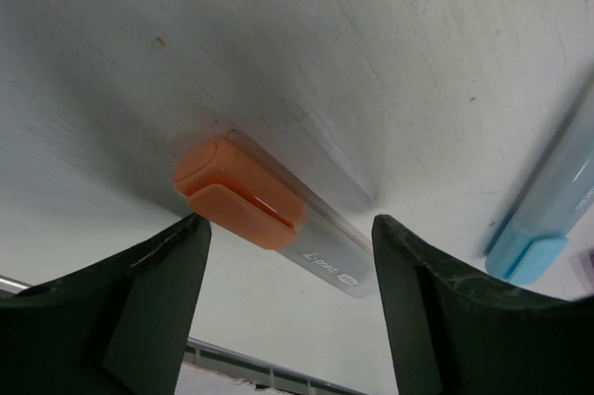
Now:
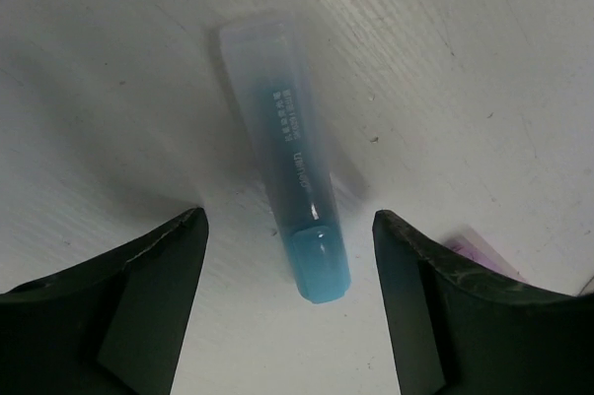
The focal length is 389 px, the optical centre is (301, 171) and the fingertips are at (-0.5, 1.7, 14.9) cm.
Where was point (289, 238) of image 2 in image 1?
[525, 241]
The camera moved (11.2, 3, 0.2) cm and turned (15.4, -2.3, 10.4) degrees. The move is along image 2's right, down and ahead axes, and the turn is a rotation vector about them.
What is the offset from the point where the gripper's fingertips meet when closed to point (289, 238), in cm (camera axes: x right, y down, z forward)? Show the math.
Same point in image 1: (525, 241)
Lens distortion: small
Corrected for the turn = (525, 241) rotated by (-15.4, 2.3, -10.4) degrees = (585, 311)
Disparity in x = 585 − 289 = 296 px
Pixels from centre = 585 − 301 = 284 px
Depth = (focal length × move right − pixels from centre × move ahead) ÷ disparity = (389 × 11.2 − 284 × 0.2) ÷ 296 = (4356.8 − 56.8) ÷ 296 = 4300 ÷ 296 = 14.5 cm
Right of the camera = (x − centre x) × depth ÷ focal length = (289 − 301) × 14.5 ÷ 389 = -0.4 cm
Down from the camera = (y − centre y) × depth ÷ focal length = (238 − 171) × 14.5 ÷ 389 = 2.5 cm
From the fingertips = (right, down, depth) − fingertips = (-0.4, 2.5, 14.5) − (-0.5, 1.7, 14.9) = (0.1, 0.8, -0.4) cm
Between the fingers? yes
